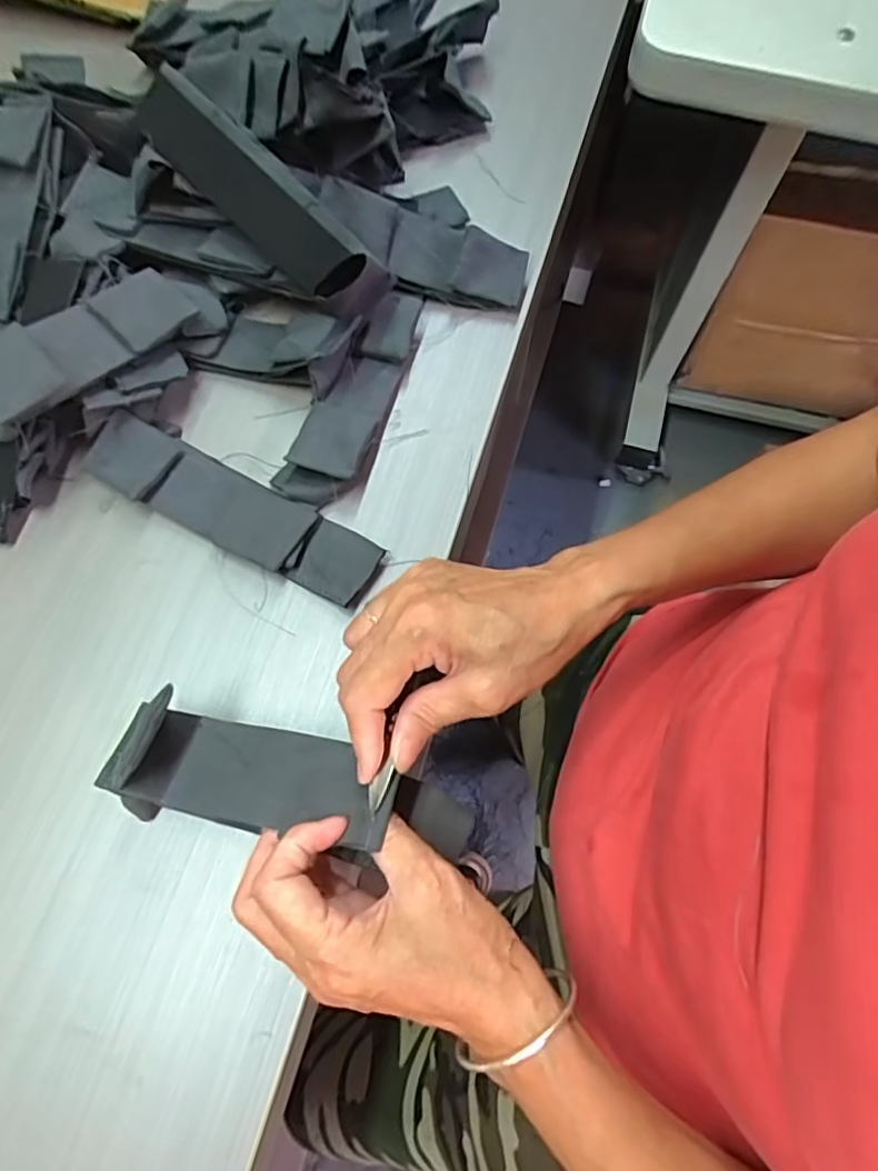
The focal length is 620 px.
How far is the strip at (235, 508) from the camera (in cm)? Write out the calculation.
Endpoints: (94, 440), (372, 583)
Real span ≈ 19.6 cm
Apparent span = √((372 − 94)² + (583 − 440)²) = 313 px
Depth = focal length × real span ÷ apparent span = 620 × 19.6 ÷ 313 = 38.8 cm
